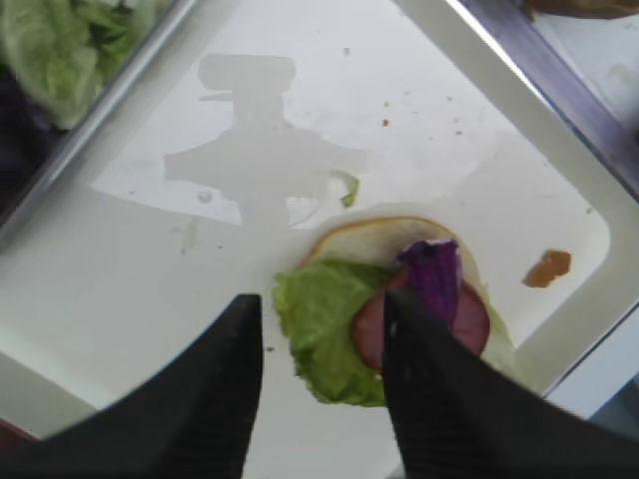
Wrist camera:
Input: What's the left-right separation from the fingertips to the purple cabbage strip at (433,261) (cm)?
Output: Right: 4.5 cm.
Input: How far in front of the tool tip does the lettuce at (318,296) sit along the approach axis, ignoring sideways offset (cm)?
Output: 7.0 cm.
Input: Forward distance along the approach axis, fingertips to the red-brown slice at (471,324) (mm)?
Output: 82 mm.
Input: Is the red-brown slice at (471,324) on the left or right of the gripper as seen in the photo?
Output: Right.
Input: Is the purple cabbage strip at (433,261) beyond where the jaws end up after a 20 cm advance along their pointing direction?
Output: No.
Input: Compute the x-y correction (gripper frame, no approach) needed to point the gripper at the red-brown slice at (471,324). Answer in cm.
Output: Right: 6.7 cm, down: 5.4 cm.
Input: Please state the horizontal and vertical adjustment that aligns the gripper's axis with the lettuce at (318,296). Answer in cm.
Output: Left: 0.1 cm, down: 3.3 cm.
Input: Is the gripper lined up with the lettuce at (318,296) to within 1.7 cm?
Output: No.
